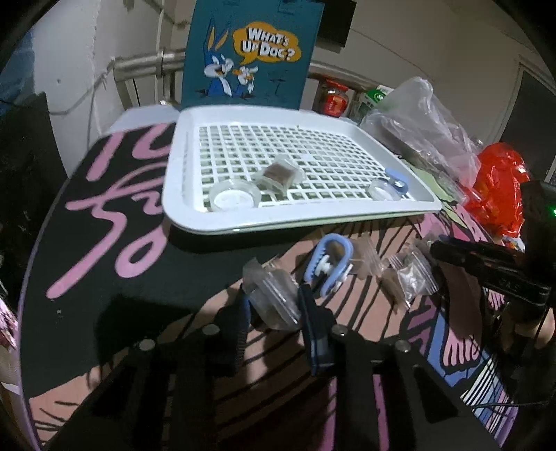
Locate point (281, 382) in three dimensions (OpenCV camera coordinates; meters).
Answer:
(0.004, 0.083, 0.100)

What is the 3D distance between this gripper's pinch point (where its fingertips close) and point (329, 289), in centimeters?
3.4

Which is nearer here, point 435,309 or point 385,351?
point 385,351

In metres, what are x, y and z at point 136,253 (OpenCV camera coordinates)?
(-0.102, 0.014, 0.134)

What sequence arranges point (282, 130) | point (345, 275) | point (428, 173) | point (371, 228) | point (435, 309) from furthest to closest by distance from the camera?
point (428, 173) → point (282, 130) → point (371, 228) → point (435, 309) → point (345, 275)

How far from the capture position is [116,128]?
0.273 meters

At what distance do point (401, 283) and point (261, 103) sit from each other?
0.419m

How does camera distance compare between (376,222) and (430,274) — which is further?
(376,222)

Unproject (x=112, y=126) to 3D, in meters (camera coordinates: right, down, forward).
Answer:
(-0.315, -0.209, 0.282)

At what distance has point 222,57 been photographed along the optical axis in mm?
293

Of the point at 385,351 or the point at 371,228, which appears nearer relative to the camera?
the point at 385,351

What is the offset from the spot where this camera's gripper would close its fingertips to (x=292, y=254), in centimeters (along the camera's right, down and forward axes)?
(1.4, -1.9, 3.3)

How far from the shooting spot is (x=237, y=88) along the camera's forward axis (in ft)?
1.152

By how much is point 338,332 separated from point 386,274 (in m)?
0.108

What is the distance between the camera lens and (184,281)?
0.130 metres

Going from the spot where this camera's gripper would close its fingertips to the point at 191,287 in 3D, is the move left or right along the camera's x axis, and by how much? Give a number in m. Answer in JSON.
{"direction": "left", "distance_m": 0.054}

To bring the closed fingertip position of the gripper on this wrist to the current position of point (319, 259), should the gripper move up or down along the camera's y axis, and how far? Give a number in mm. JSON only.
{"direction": "up", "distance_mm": 19}

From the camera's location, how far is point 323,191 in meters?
0.208

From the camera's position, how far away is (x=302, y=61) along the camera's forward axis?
335 millimetres

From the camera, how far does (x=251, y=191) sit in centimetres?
18.1

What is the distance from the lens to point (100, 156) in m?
0.204

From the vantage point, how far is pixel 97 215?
14.5 centimetres

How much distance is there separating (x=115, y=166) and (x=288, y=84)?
1.210ft

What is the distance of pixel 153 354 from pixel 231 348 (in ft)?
0.099

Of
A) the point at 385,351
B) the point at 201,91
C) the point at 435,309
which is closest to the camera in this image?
the point at 385,351

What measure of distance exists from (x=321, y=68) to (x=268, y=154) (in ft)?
1.384

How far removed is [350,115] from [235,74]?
39.2 centimetres
